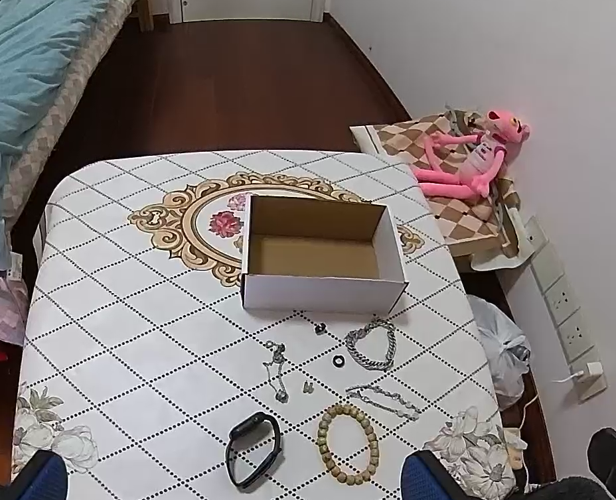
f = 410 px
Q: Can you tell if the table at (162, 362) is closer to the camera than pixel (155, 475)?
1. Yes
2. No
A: 2.
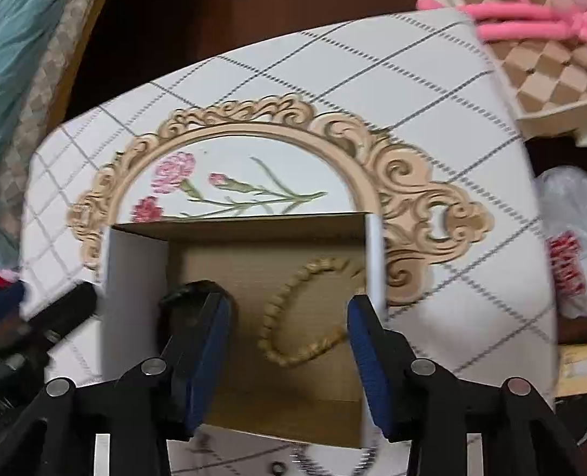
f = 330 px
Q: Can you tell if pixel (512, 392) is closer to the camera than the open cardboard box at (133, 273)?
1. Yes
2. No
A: 1.
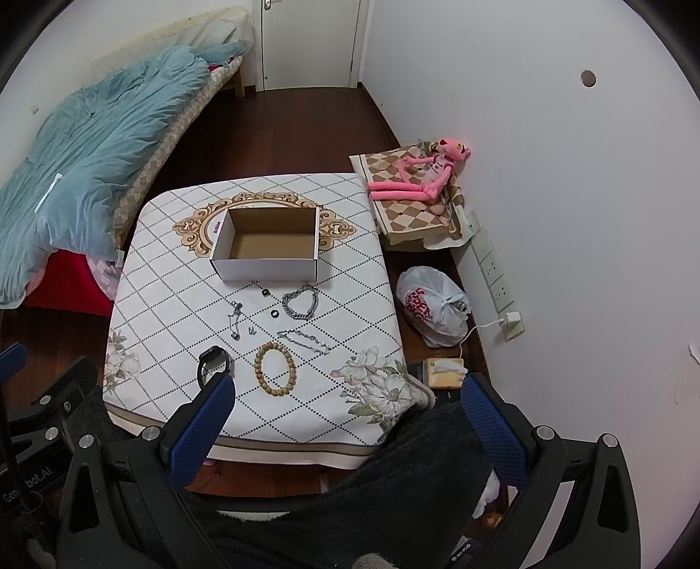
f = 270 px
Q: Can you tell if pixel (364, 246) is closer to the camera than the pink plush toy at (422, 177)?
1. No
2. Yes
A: 2.
